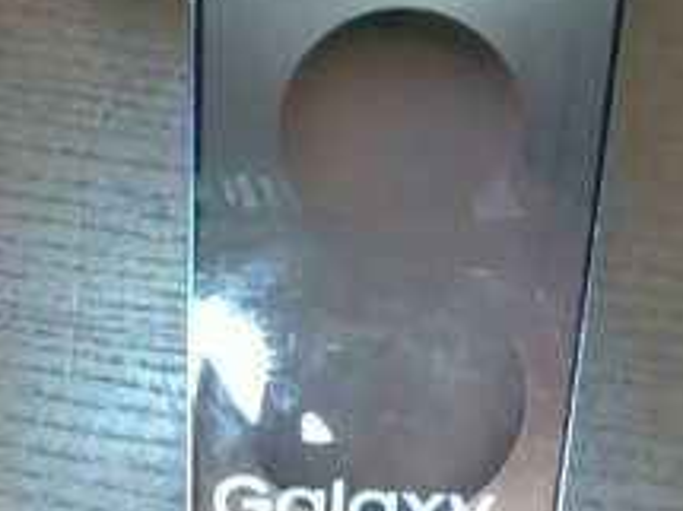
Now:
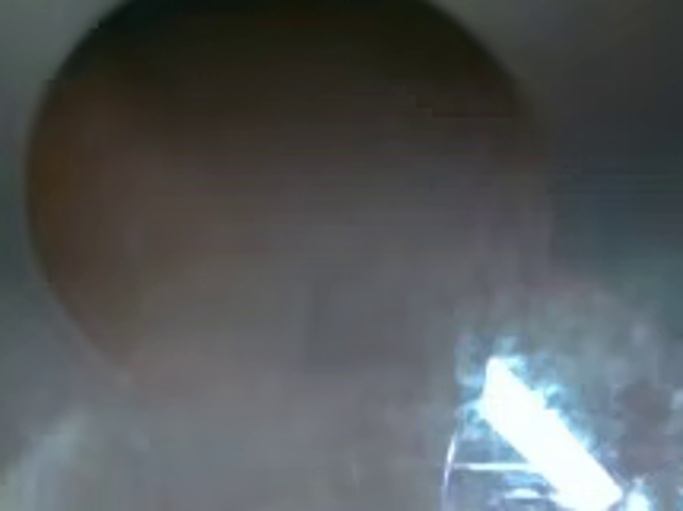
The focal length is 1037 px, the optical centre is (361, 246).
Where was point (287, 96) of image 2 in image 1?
[401, 82]
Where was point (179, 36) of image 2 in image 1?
[356, 51]
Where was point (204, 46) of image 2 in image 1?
[367, 56]
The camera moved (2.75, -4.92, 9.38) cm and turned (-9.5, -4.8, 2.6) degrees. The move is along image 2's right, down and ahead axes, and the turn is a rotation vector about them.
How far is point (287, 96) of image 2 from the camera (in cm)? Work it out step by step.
In image 1: (401, 82)
Lens distortion: small
Corrected for the turn = (401, 82) rotated by (9.5, 4.8, -2.6) degrees = (480, -106)
Parallax in y = -106 - 96 = -202 px
Pixels from centre = -106 - 246 = -352 px
Depth = (focal length × move down - pixels from centre × move ahead) / parallax = (1037 × (-4.92) - (-352) × 9.38) / (-202) = (-5102.04 - (-3301.76)) / (-202) = -1800.28 / (-202) = 8.9 cm
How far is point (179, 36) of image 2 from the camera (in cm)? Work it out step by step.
In image 1: (356, 51)
Lens distortion: small
Corrected for the turn = (356, 51) rotated by (9.5, 4.8, -2.6) degrees = (432, -137)
Parallax in x = 432 - 179 = 253 px
Pixels from centre = 432 - 361 = 71 px
Depth = (focal length × move right - pixels from centre × move ahead) / parallax = (1037 × 2.75 - 71 × 9.38) / 253 = (2851.75 - 665.98) / 253 = 2185.77 / 253 = 8.6 cm
